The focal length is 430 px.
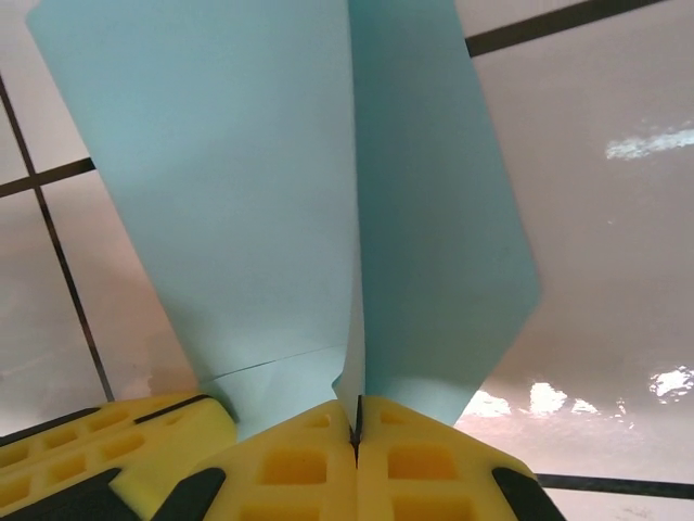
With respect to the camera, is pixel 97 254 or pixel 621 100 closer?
pixel 621 100

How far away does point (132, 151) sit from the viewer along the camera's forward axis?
0.397ft

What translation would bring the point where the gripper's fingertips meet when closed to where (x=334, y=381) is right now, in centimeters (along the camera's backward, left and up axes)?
(-2.3, 0.5, 0.3)

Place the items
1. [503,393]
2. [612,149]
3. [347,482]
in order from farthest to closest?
[503,393]
[612,149]
[347,482]

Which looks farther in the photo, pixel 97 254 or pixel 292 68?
pixel 97 254

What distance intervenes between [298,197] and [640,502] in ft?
0.347

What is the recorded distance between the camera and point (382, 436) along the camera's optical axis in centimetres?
7.2

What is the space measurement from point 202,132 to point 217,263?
35 millimetres

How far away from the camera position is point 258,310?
0.119 metres

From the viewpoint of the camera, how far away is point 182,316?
131mm

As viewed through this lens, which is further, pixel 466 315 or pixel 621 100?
pixel 466 315

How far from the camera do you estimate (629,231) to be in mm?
83

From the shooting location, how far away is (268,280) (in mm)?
115

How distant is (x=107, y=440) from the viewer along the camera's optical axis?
0.365ft

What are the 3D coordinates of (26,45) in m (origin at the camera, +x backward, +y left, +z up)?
(-0.124, 0.094, 0.064)

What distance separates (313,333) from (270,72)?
6.6 centimetres

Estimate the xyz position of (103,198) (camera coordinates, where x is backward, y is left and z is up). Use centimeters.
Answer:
(-13.0, 7.4, 2.0)

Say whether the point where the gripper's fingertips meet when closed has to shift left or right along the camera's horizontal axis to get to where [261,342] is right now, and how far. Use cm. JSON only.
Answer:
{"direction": "left", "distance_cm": 2.6}

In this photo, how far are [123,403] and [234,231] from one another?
6.9cm

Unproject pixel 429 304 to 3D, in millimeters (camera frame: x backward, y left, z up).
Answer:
(-102, -20, -9)

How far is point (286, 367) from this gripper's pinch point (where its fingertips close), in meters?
0.034

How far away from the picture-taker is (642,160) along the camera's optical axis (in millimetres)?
80

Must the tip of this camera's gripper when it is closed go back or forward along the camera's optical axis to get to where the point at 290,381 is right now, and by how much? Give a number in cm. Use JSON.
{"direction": "forward", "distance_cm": 2.9}

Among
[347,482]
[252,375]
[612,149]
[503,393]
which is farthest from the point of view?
[252,375]

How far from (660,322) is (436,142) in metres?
0.059

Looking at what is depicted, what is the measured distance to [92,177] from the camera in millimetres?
129
